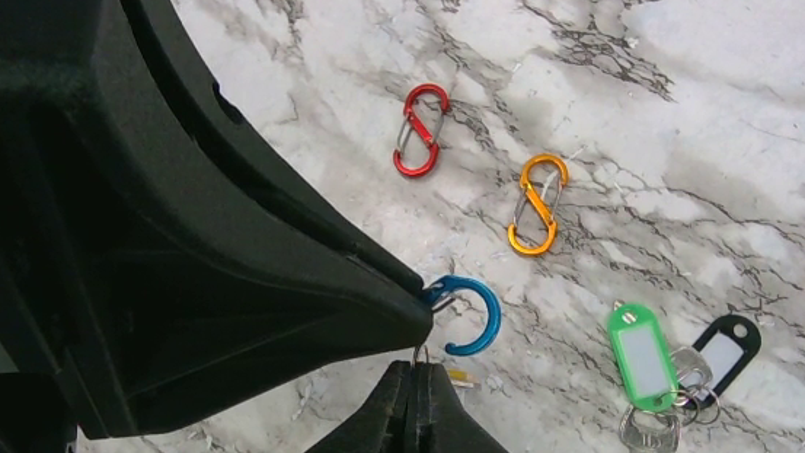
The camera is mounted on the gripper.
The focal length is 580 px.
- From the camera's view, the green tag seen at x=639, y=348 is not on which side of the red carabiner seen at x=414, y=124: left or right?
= left
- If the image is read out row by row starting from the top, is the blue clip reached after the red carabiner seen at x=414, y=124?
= yes
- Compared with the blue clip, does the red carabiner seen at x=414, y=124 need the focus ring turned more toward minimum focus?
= no
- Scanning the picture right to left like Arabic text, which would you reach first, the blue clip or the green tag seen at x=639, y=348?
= the green tag
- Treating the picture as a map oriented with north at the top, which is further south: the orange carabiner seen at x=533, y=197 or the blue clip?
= the blue clip
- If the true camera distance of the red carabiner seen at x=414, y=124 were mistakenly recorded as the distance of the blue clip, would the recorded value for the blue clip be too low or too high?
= too high
